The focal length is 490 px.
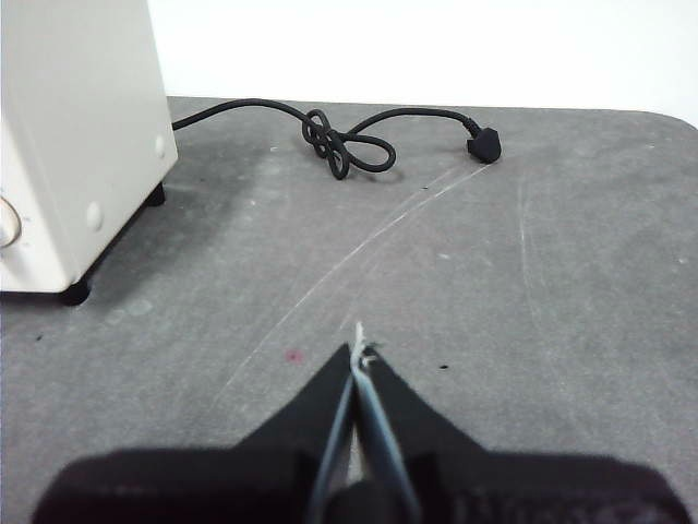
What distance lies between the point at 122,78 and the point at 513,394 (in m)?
0.322

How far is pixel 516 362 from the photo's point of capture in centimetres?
28.5

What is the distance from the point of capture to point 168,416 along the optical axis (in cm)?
25.1

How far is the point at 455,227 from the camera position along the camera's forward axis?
0.413 metres

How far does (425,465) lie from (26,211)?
27.4 cm

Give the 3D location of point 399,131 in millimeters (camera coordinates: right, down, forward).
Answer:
(52, -159, 607)

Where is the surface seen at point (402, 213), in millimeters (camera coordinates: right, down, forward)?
(40, -42, 435)

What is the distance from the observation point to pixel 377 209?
1.444ft

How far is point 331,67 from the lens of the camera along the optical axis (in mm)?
673

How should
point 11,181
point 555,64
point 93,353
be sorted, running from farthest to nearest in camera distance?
point 555,64 > point 93,353 > point 11,181

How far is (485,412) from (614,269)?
0.588 feet

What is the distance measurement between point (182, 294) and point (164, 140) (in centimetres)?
15.0

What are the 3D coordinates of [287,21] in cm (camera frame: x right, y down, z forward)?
(-9.2, -31.2, 64.5)

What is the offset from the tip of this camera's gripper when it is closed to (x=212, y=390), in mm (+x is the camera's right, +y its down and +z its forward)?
(-78, 44, 133)

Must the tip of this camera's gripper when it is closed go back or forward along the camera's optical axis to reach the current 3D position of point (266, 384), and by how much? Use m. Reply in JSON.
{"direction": "forward", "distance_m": 0.136}

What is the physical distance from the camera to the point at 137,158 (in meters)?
0.368

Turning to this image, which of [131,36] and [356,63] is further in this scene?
[356,63]

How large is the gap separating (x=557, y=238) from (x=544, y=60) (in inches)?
13.83

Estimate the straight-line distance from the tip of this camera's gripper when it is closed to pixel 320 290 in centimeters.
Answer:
20.8

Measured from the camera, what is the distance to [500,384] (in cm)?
27.2

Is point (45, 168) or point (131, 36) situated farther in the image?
point (131, 36)

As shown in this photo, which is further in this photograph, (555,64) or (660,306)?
(555,64)

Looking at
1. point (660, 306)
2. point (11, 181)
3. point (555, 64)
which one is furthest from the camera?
point (555, 64)

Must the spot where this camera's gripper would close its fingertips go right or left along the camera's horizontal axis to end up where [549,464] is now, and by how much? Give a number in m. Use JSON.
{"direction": "right", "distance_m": 0.022}

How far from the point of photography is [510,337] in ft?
0.995

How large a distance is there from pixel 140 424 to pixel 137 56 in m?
0.258

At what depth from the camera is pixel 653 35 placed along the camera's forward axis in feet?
2.012
